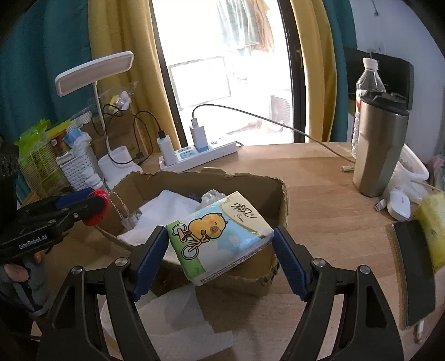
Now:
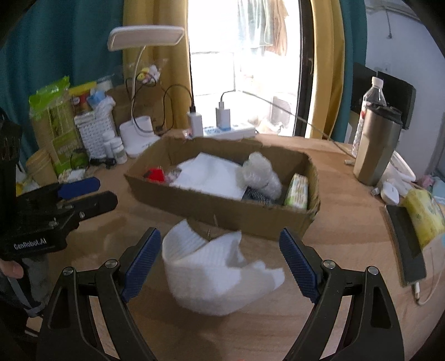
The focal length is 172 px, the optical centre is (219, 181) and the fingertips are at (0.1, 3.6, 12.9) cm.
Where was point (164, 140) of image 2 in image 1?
[130, 177]
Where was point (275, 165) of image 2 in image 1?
[245, 195]
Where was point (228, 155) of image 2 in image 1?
[190, 190]
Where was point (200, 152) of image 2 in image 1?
[164, 188]
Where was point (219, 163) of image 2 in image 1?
[179, 201]
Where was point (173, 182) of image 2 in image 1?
[134, 227]
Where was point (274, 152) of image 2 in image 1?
[239, 181]
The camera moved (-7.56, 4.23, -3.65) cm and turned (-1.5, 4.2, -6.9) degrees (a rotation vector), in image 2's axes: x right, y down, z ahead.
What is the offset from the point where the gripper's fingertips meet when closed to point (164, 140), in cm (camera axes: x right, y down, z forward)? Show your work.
Match in image 1: (130, 177)
Lens distortion: too large to triangulate
Depth: about 30.9 cm
Right of the camera: about -10.6 cm
Down from the camera: about -7.8 cm
From the fingertips = (right, down, depth) - fingertips = (-10.6, -7.8, 30.9) - (0.1, 3.6, 12.9) = (-10.7, -11.4, 18.0) cm
Between the fingers? no
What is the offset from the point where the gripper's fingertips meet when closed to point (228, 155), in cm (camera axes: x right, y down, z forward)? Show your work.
Match in image 1: (190, 190)
Lens distortion: small
With the camera's turn undone = (190, 190) rotated by (1.5, -4.2, 6.9) degrees = (176, 181)
Shift in x = 176 - 228 = -52 px
Pixels from centre = 176 - 219 = -43 px
Depth = (focal length * move right - pixels from centre * move ahead) / shift = (172 * (-7.56) - (-43) * (-3.65)) / (-52) = (-1300.32 - 156.95) / (-52) = -1457.27 / (-52) = 28.0 cm
Right of the camera = (x - centre x) * depth / focal length = (228 - 219) * 28.0 / 172 = 1.5 cm
Down from the camera = (y - centre y) * depth / focal length = (155 - 181) * 28.0 / 172 = -4.2 cm
From the fingertips = (right, down, depth) - fingertips = (1.5, -4.2, 28.0) - (0.1, 3.6, 12.9) = (1.4, -7.8, 15.1) cm
Between the fingers? no
